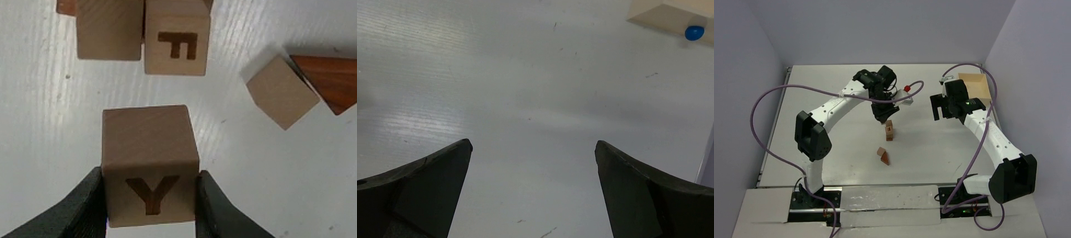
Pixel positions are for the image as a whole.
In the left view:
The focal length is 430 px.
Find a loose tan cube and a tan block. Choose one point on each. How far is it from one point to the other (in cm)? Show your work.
Loose tan cube: at (283, 91), depth ≈ 26.7 cm
Tan block: at (108, 21), depth ≈ 19.4 cm
Offset across the image ≈ 10.1 cm
Depth offset = 26.7 - 19.4 = 7.3 cm
Total distance = √(offset across the image² + depth offset²) = √(10.1² + 7.3²) = 12.5 cm
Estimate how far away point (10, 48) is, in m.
0.273
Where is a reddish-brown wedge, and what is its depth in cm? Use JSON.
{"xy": [344, 78], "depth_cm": 26.4}
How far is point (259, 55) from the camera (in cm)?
28.4
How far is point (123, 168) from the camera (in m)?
0.135
